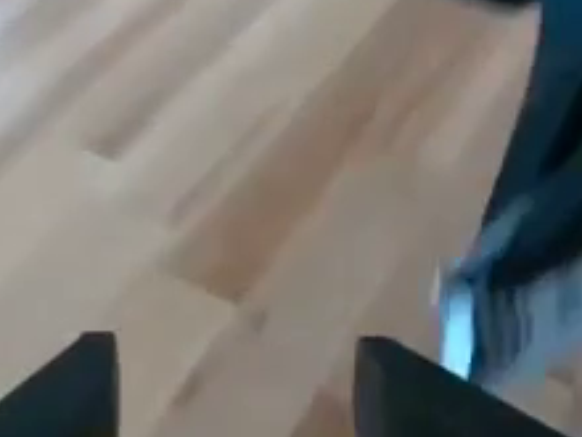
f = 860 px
Prompt: Give me the range from the camera to the pale packet seen at [522, 311]. In cm, please.
Response: 20.0

Prompt: Range to the spot at [281, 221]? In cm, please.
Response: 37.6

Prompt: Which is closer: the spot at [493, 422], the spot at [398, 316]?
Response: spot at [493, 422]

Prompt: Estimate the camera's range to the spot at [38, 340]. In cm, please.
Response: 32.2

Prompt: Tell me the distance from the viewpoint to the spot at [152, 96]. In cm, please.
Response: 43.0

Prompt: How far off is the spot at [234, 268] from whoever took this picture? In cm, please.
Response: 35.6

